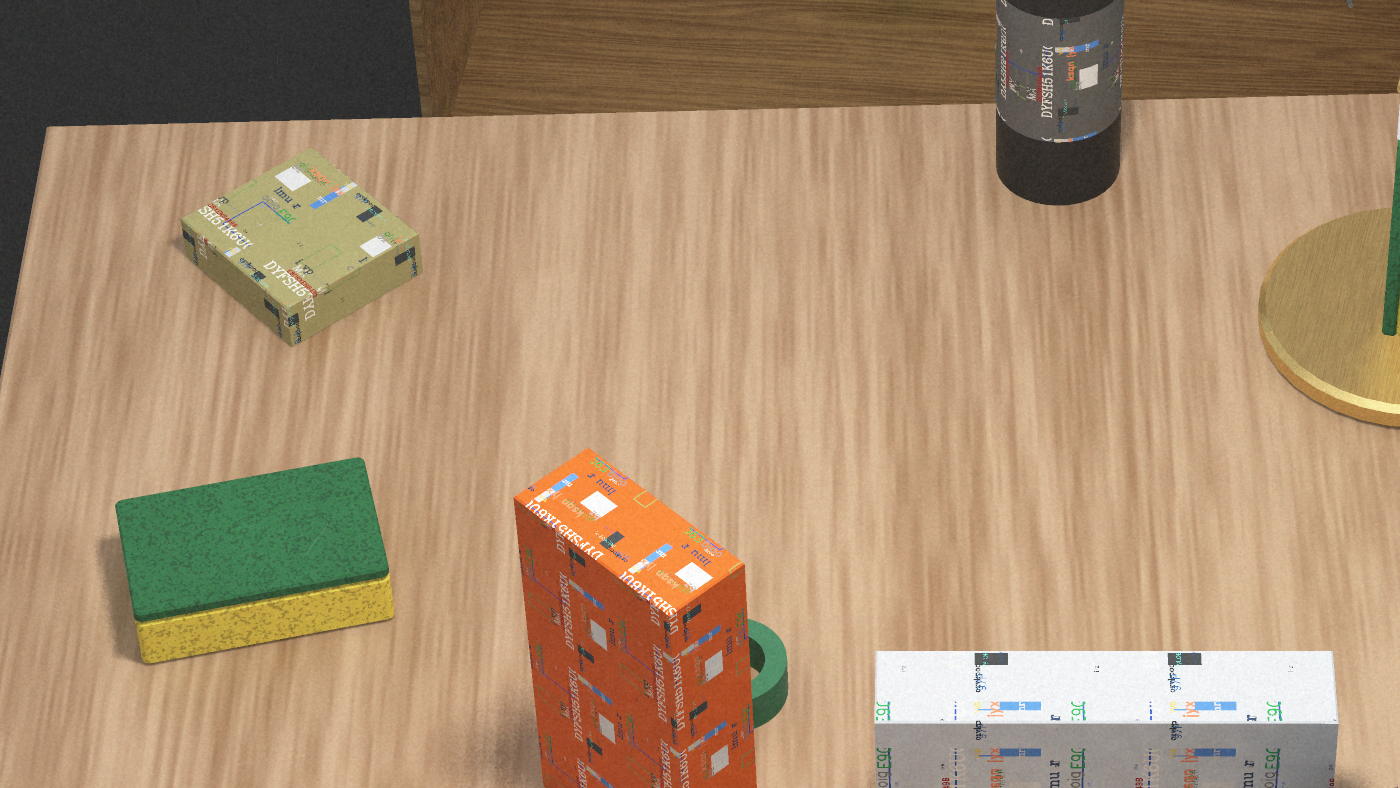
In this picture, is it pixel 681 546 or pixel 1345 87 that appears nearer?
pixel 681 546

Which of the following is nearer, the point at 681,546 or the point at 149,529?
the point at 681,546

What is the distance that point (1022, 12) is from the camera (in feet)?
6.824

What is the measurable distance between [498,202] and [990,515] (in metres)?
0.319

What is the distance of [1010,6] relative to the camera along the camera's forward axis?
208.5 centimetres

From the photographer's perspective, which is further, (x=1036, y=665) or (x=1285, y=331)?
(x=1285, y=331)

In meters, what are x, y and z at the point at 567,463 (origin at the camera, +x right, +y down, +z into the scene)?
(-0.053, 0.028, 1.791)

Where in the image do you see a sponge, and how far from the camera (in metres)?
(254,560), 1.958 metres

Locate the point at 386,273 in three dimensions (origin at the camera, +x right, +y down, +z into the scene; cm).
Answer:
(-14.8, -5.7, 212.2)

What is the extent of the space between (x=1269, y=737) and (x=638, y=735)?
253 mm

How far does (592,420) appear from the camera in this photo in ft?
6.760

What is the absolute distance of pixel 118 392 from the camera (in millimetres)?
2088

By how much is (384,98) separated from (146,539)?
1.678 meters

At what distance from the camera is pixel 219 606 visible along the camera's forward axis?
1.945m

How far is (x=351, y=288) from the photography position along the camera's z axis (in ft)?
6.924

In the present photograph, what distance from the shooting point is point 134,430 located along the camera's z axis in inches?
81.47

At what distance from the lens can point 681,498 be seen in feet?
6.631

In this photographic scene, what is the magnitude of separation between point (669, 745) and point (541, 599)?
80mm
